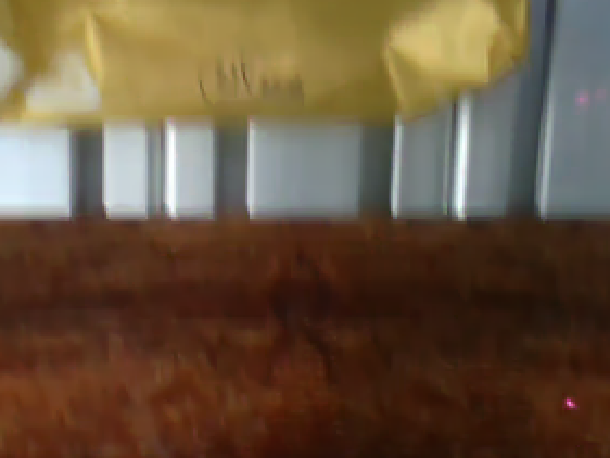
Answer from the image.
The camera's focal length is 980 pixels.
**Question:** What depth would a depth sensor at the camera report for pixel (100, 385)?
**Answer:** 10.8 inches

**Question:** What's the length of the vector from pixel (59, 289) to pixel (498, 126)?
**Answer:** 5.1 inches

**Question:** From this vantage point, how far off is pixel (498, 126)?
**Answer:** 10.6 inches

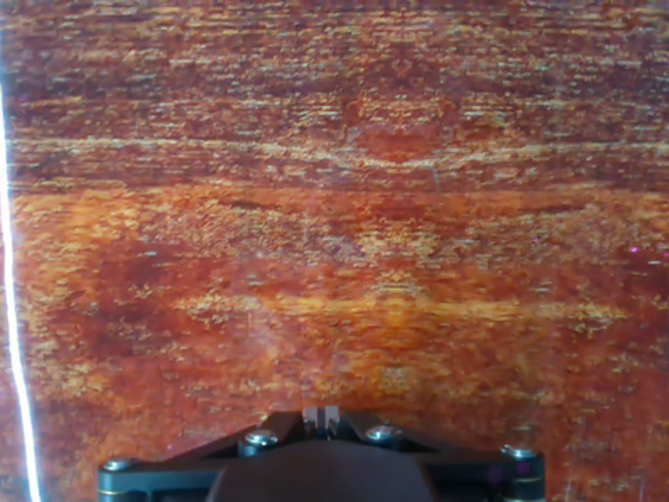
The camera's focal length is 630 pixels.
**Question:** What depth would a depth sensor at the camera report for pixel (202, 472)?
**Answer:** 4.4 inches

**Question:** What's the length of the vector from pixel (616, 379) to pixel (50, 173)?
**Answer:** 9.9 inches

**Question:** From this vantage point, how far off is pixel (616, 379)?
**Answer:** 10.5 inches

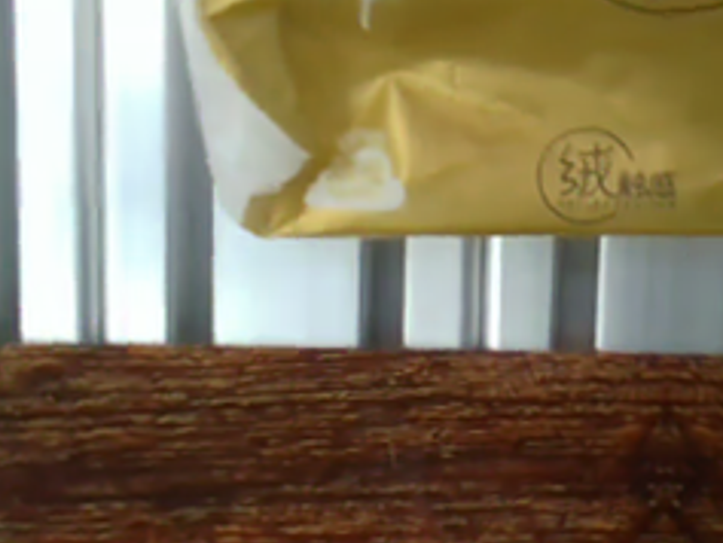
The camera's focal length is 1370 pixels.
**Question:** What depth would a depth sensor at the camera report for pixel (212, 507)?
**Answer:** 11.6 inches

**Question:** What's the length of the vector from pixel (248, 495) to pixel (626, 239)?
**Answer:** 3.8 inches

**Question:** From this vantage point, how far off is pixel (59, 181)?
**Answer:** 11.6 inches

